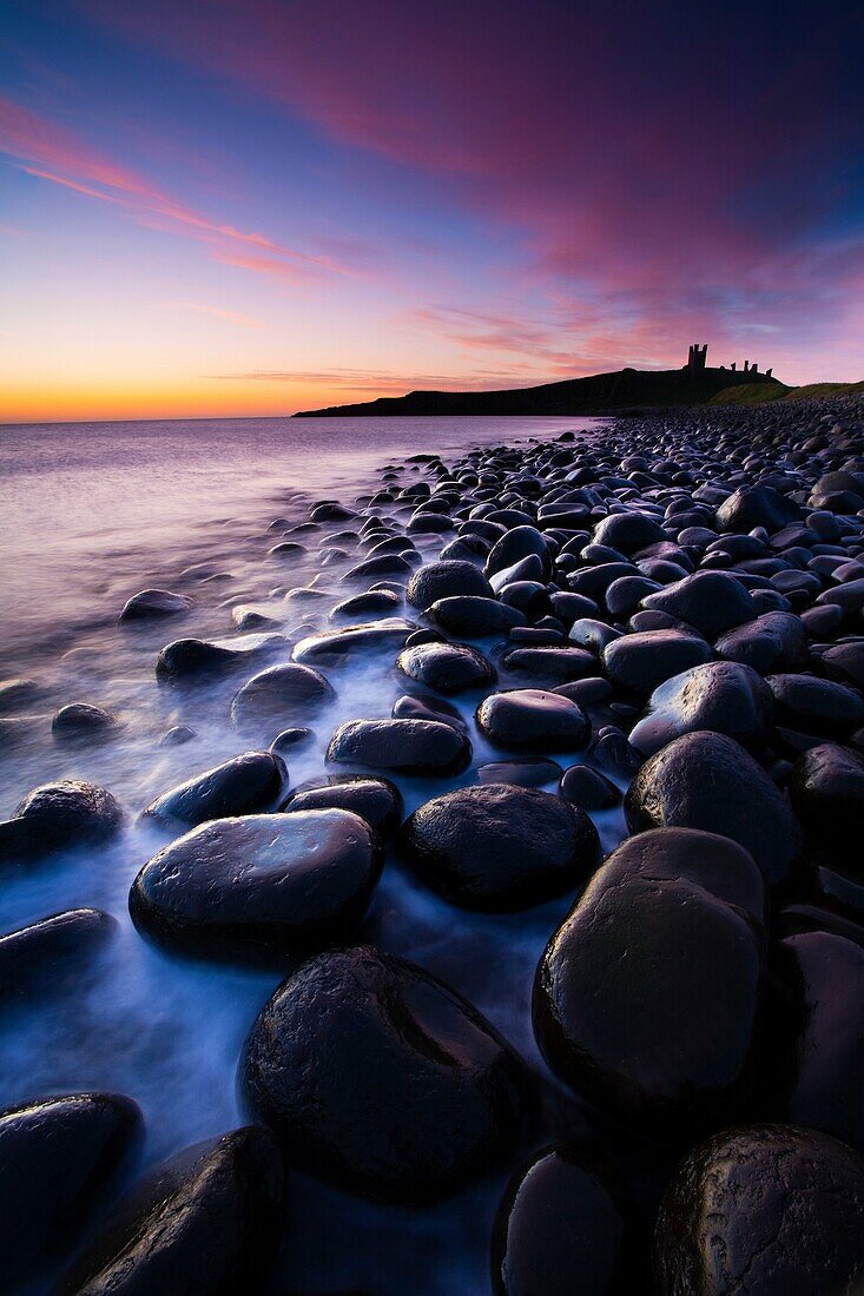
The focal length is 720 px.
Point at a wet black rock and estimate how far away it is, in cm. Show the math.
Position in the image: (658, 984)
Opposite edges: (637, 1126), (681, 833)
Size in the image = sqrt((681 - 637)^2 + (1126 - 833)^2) = 296 px
Real size ≈ 55.0 cm
Distance from the camera = focal length * real size / size in the image = 720 * 55.0 / 296 = 133.8 cm
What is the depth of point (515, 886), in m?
1.80
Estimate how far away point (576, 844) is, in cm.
188.4
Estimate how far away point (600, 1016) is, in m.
1.33
